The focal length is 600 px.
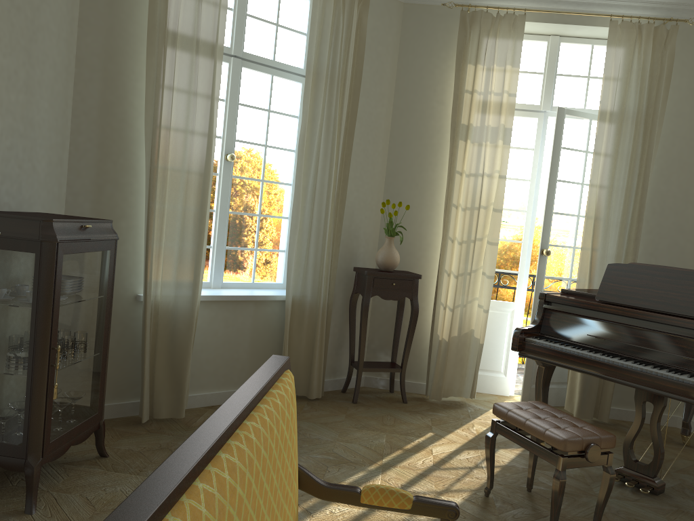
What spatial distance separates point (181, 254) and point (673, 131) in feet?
13.9

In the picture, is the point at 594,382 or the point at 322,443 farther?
the point at 594,382

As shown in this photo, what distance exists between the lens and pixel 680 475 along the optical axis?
4.16 metres

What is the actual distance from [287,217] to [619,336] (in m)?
2.79

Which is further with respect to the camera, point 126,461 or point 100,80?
point 100,80

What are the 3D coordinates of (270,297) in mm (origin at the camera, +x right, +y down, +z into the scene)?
(-612, 294, 4784)

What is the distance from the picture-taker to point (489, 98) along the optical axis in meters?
5.16

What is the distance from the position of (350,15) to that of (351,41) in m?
0.20

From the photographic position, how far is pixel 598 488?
379 cm

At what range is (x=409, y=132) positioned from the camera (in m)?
5.42

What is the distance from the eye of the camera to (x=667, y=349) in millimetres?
3547

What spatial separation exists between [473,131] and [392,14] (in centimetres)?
126

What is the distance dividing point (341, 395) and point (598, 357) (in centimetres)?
229

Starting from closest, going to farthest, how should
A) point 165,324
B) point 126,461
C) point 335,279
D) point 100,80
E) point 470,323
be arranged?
point 126,461 → point 100,80 → point 165,324 → point 335,279 → point 470,323

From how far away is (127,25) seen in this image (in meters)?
3.91

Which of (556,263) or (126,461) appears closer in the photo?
(126,461)

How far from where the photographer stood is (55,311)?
285 cm

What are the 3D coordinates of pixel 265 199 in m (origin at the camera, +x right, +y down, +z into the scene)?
(-0.69, -0.51, 5.07)

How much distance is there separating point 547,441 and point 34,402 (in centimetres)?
252

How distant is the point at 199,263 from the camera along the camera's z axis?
412cm

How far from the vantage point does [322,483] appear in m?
1.84

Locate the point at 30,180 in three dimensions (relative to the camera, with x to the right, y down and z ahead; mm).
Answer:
(-1806, -459, 3433)

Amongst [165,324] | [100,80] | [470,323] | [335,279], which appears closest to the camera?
[100,80]
